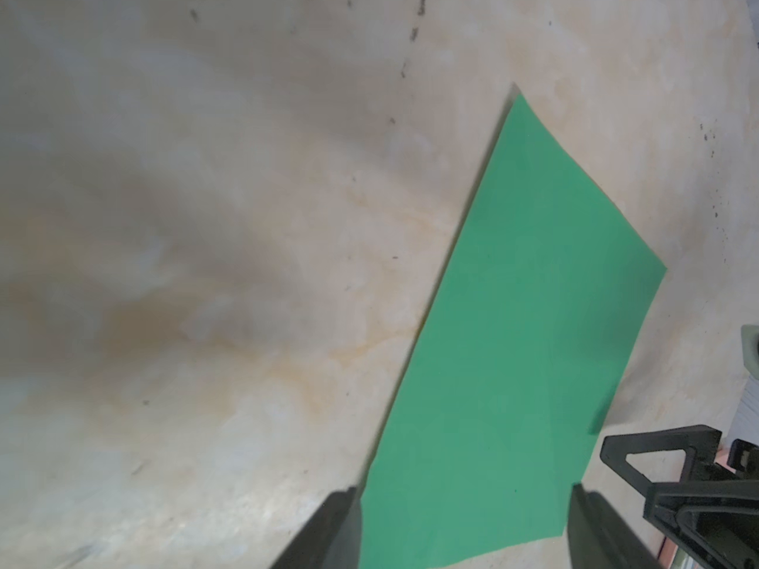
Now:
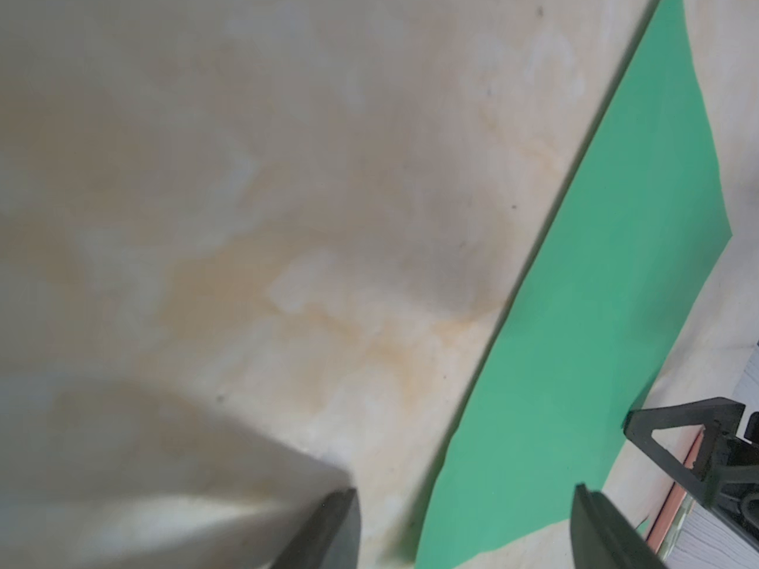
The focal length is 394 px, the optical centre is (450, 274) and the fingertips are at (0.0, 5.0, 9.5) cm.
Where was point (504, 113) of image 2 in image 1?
[371, 191]
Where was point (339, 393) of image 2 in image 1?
[245, 403]
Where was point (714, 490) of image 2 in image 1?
[651, 502]
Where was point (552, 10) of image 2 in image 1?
[404, 118]
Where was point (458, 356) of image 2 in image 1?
[359, 377]
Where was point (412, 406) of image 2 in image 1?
[317, 417]
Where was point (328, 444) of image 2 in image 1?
[239, 444]
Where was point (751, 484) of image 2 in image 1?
[684, 497]
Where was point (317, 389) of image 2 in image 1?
[224, 399]
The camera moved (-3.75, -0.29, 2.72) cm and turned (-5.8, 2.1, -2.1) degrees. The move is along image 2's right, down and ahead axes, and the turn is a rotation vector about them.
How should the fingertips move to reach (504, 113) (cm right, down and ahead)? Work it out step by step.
In image 1: (371, 191)
Lens distortion: small
With the camera's turn undone = (371, 191) rotated by (5.8, -2.1, 2.1) degrees = (357, 144)
Shift in x = 357 - 504 = -147 px
Pixels from centre = 357 - 450 = -93 px
Depth = (focal length * move right - pixels from centre * move ahead) / shift = (394 * (-3.75) - (-93) * 2.72) / (-147) = (-1477.5 - (-252.96)) / (-147) = -1224.54 / (-147) = 8.3 cm
Right of the camera ~ 1.1 cm
Down from the camera ~ -3.2 cm
From the fingertips = (right, down, depth) - fingertips = (1.1, -3.2, 8.3) - (0.0, 5.0, 9.5) = (1.1, -8.2, -1.2) cm
Is that point where the fingertips would close? no
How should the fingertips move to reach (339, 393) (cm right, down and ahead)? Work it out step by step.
In image 1: (245, 403)
Lens distortion: small
With the camera's turn undone = (245, 403) rotated by (5.8, -2.1, 2.1) degrees = (228, 355)
Shift in x = 228 - 339 = -111 px
Pixels from centre = 228 - 450 = -222 px
Depth = (focal length * move right - pixels from centre * move ahead) / shift = (394 * (-3.75) - (-222) * 2.72) / (-111) = (-1477.5 - (-603.84)) / (-111) = -873.66 / (-111) = 7.9 cm
Right of the camera ~ -2.2 cm
Down from the camera ~ 2.2 cm
From the fingertips = (right, down, depth) - fingertips = (-2.2, 2.2, 7.9) - (0.0, 5.0, 9.5) = (-2.2, -2.8, -1.6) cm
Is that point where the fingertips would close? no
